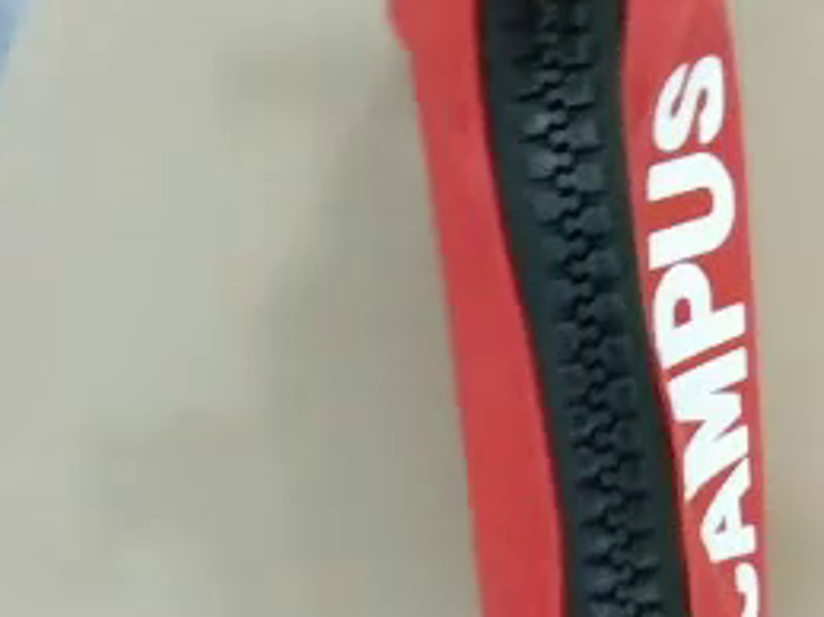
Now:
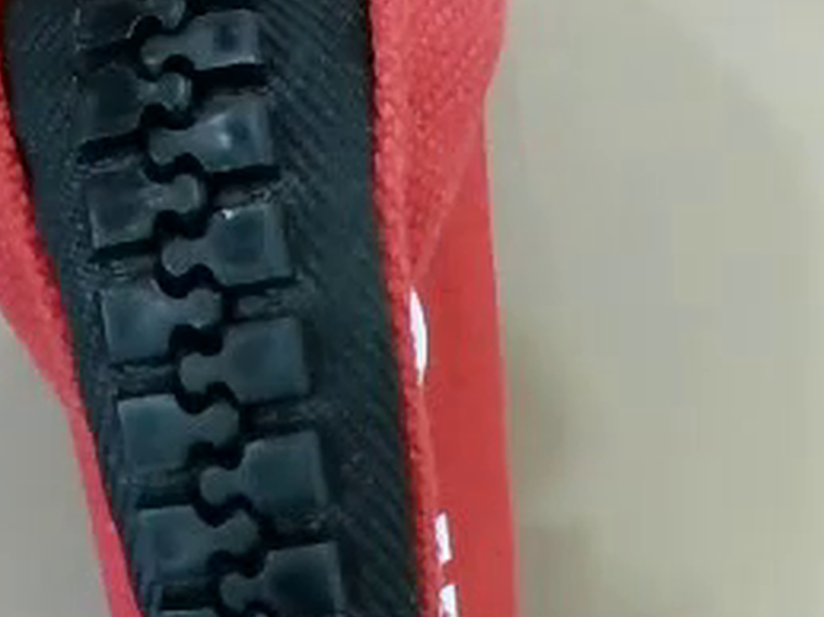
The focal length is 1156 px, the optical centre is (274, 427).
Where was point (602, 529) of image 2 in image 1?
out of view
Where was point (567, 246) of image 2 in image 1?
[817, 179]
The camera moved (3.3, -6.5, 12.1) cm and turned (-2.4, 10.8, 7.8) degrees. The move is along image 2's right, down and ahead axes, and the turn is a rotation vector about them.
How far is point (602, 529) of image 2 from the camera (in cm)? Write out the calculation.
Same point in image 1: out of view, so can't triangulate
Depth: about 19.3 cm
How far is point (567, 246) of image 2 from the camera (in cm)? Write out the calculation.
Same point in image 1: (817, 179)
Lens distortion: too large to triangulate
Depth: about 17.8 cm
